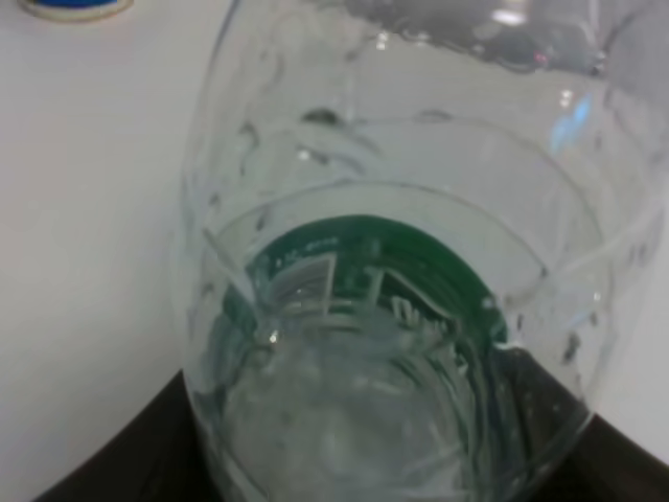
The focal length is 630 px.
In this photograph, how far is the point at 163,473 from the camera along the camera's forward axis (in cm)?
8.0

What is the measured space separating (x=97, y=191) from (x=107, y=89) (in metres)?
0.061

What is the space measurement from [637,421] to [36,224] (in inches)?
7.53

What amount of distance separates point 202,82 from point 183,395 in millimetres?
199

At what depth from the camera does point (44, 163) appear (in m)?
0.229

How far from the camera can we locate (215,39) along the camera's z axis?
0.968 ft

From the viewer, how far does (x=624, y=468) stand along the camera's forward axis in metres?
0.078

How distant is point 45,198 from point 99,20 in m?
0.118

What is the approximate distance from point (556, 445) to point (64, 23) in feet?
0.941

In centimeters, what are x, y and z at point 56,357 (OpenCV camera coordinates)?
(-7.6, 2.8, 17.6)

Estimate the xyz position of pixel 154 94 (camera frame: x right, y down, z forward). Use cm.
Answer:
(-7.3, -6.6, 26.1)

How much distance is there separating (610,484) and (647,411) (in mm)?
114

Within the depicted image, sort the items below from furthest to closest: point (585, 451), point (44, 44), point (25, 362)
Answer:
point (44, 44), point (25, 362), point (585, 451)

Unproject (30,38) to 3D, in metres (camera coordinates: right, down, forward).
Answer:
(-0.132, -0.095, 0.280)

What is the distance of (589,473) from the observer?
0.077m

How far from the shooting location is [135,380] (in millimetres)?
173

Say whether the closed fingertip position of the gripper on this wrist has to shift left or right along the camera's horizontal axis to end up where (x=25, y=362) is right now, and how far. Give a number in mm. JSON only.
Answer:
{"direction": "left", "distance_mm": 88}

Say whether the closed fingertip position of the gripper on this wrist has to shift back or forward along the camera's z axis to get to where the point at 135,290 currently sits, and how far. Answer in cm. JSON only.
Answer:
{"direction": "forward", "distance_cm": 7.4}

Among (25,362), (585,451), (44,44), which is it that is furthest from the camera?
(44,44)

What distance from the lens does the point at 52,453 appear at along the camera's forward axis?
0.507 feet

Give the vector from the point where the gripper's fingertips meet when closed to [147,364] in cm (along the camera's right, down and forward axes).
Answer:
(-5.6, 0.0, 5.7)

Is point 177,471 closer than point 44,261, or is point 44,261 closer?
point 177,471

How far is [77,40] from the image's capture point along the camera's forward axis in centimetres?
28.2

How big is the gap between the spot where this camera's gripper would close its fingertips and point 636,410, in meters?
0.096

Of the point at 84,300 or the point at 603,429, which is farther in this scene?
the point at 84,300

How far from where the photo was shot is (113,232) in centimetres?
20.9

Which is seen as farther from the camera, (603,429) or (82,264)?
(82,264)
